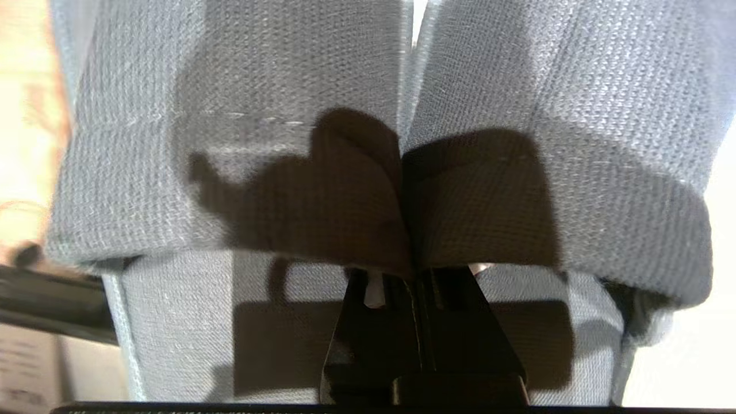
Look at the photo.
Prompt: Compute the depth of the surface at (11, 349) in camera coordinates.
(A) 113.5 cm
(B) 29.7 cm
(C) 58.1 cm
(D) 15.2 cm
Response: (B)

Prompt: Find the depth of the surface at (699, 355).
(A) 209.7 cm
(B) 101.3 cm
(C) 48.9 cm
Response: (C)

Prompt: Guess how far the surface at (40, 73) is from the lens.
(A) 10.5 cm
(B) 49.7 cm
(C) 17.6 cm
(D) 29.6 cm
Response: (B)

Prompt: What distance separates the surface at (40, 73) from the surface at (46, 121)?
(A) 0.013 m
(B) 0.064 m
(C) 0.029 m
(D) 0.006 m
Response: (B)

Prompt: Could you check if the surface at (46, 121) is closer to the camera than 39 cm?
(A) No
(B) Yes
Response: (A)

